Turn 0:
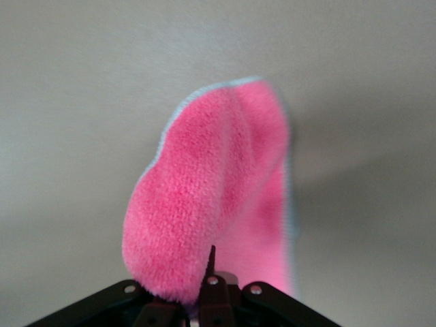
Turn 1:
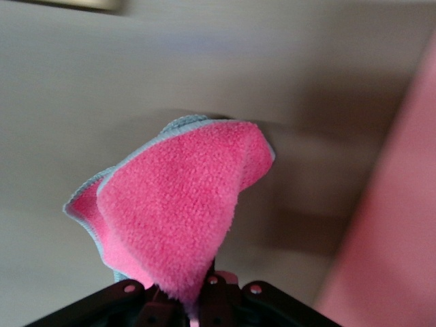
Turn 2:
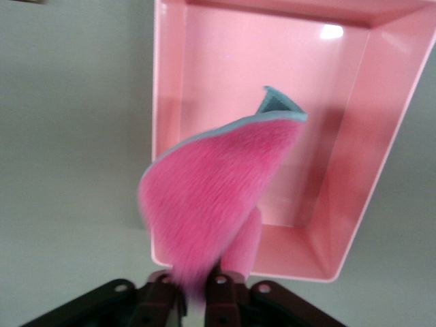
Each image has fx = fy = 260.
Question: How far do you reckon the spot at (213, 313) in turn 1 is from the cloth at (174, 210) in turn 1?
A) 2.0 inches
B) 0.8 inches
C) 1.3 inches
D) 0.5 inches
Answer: A

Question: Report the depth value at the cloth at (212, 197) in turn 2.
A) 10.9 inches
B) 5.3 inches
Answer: B

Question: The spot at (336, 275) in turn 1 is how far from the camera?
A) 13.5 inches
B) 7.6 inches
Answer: B

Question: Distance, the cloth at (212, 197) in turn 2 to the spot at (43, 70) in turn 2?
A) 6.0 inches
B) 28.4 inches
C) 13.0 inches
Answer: C

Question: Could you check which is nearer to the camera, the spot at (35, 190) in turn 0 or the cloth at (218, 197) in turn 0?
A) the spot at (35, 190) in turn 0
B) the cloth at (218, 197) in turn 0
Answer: B

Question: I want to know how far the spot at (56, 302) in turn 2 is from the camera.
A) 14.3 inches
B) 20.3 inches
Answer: B

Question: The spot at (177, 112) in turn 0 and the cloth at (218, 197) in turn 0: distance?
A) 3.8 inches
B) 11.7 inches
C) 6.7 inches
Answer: A

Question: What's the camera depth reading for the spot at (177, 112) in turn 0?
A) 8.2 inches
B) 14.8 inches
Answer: A

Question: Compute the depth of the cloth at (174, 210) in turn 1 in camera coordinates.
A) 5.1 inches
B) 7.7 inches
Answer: A

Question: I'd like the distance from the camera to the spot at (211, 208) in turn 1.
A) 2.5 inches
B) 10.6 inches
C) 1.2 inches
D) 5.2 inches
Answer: D

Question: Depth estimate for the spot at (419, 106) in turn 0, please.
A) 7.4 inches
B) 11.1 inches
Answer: A

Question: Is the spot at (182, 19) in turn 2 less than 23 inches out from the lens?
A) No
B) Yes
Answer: B

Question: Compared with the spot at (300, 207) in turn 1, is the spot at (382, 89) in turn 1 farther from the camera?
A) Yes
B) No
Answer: B

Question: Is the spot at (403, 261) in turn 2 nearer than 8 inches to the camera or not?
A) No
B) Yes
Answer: A

